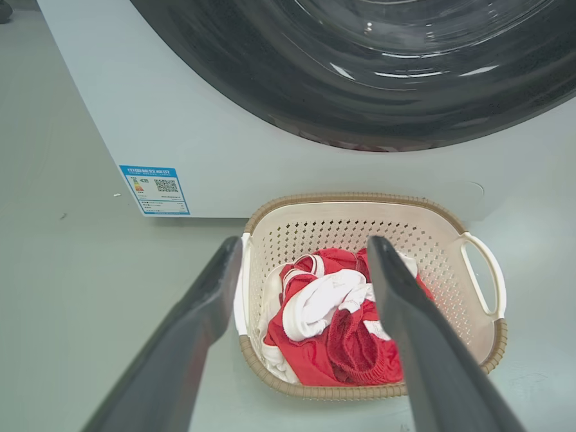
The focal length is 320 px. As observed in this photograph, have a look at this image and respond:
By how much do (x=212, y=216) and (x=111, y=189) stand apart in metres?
0.213

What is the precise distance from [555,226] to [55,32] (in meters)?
0.893

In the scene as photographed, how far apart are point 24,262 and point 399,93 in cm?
58.8

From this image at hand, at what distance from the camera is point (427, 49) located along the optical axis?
298 millimetres

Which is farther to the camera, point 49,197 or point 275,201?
point 49,197

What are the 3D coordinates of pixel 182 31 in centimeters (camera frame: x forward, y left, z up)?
(26.4, 8.6, 15.2)

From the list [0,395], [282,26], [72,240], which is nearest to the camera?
[282,26]

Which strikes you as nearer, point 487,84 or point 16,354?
point 487,84

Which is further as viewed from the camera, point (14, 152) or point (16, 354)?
point (14, 152)

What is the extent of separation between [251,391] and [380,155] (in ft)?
1.182

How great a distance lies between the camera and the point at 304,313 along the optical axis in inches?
14.95

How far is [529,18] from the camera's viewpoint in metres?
0.277

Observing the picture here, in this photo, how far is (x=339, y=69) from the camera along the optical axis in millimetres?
301

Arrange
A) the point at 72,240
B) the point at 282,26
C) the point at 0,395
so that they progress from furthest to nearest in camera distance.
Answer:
1. the point at 72,240
2. the point at 0,395
3. the point at 282,26

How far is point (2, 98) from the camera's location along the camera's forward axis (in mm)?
705

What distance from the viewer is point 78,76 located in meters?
0.326

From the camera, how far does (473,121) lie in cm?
32.6

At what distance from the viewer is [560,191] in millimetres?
707

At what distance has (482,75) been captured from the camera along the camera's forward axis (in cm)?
30.2

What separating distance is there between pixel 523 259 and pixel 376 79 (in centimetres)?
51.2

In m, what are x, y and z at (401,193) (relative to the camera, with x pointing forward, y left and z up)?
(0.477, -0.179, 0.035)

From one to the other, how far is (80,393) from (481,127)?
0.583m

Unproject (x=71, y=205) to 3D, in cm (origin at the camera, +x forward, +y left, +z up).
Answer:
(55.6, 37.9, 1.8)
